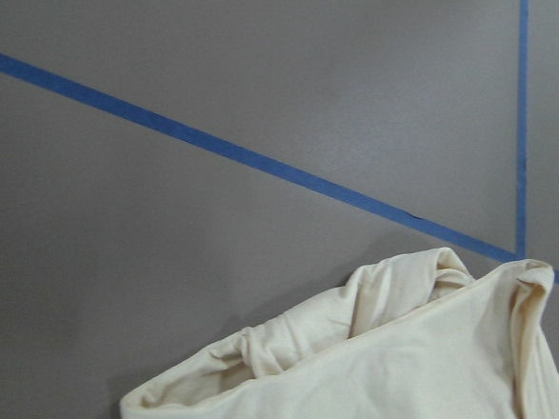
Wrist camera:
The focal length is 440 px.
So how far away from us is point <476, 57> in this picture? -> About 14.3 inches from the camera.
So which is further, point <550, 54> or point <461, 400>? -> It would be point <550, 54>.
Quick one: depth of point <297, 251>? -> That's 10.3 inches.
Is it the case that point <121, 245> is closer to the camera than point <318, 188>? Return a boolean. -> True
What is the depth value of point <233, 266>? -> I'd say 9.6 inches.
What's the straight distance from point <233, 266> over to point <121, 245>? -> Looks like 2.4 inches.
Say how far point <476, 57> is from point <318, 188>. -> Approximately 7.7 inches.
